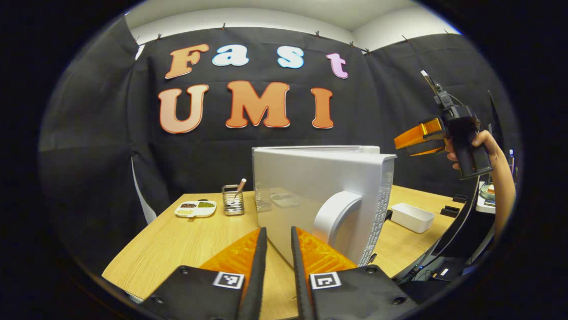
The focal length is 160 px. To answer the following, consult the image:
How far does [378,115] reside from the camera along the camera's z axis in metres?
1.127

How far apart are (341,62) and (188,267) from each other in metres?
1.489

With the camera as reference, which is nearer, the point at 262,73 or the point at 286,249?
the point at 286,249

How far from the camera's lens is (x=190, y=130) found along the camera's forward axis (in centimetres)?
76.6

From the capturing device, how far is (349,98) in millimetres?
1076

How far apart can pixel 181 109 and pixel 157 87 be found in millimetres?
282

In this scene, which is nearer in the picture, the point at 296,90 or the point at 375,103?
the point at 296,90

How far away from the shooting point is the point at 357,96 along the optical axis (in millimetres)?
1100

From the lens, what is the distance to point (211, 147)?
0.814m

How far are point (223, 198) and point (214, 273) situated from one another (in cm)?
52.8

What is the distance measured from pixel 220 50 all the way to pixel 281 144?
830 millimetres

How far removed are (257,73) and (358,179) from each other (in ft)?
3.200

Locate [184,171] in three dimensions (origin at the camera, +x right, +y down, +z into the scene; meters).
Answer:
(-0.560, 0.071, 0.784)

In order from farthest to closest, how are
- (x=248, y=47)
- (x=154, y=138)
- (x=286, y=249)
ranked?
1. (x=248, y=47)
2. (x=154, y=138)
3. (x=286, y=249)

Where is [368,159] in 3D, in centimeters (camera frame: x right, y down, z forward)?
(7.5, -0.1, 12.8)

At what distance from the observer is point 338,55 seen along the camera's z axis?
3.394 feet

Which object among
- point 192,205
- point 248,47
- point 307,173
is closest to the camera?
point 307,173

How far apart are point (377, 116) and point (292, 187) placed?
4.120ft

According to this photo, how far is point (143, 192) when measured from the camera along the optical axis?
68.3cm

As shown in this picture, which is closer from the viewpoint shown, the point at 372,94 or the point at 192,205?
the point at 192,205

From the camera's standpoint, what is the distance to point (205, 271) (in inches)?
2.39

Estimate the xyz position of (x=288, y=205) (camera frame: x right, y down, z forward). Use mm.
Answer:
(8, 80, 241)

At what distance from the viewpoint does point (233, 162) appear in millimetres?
863
